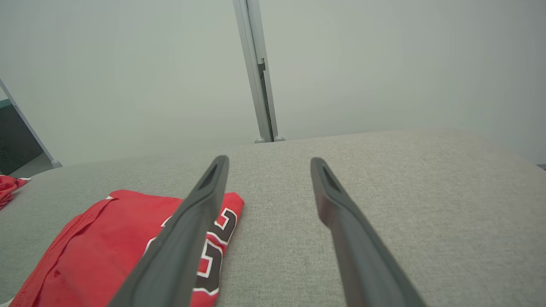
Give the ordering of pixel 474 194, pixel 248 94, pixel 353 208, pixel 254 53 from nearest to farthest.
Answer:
pixel 353 208, pixel 474 194, pixel 254 53, pixel 248 94

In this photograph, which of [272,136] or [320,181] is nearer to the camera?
[320,181]

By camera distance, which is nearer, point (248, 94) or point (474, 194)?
point (474, 194)

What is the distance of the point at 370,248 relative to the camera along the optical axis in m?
0.061

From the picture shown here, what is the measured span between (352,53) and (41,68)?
1055mm

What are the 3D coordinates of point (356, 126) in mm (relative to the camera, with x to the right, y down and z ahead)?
(280, -79, 678)

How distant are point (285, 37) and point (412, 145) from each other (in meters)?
0.435

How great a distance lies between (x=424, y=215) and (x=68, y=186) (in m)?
0.595

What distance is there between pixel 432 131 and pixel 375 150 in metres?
0.136

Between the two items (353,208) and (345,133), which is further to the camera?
(345,133)

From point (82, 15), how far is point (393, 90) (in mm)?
970

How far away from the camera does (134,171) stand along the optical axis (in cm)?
40.3

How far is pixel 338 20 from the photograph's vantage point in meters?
0.541

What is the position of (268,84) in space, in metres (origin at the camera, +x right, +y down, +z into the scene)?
(-0.008, -0.207, 0.646)

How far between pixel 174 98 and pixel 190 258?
2.422 ft

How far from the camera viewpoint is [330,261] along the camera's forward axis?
0.607 ft

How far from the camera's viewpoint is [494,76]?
55.6 cm

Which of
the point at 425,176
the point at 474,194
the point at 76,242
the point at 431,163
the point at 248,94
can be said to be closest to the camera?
the point at 76,242

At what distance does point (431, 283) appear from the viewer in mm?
158

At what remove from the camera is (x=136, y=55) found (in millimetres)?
644

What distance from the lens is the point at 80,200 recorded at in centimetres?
33.4

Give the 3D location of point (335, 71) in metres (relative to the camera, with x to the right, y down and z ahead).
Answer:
(0.187, -0.233, 0.604)

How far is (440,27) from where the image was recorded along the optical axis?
20.42 inches
